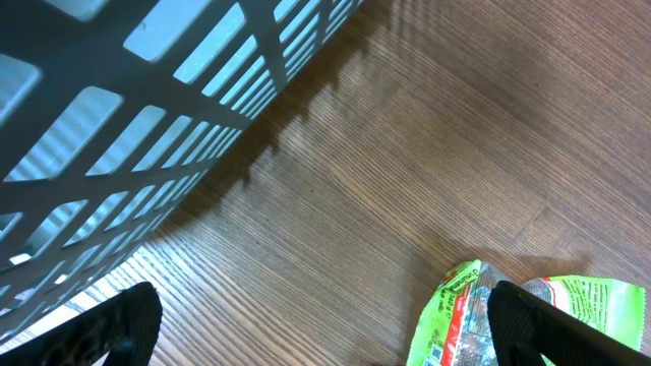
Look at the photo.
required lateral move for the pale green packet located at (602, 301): right
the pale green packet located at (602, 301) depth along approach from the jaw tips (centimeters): 12.6
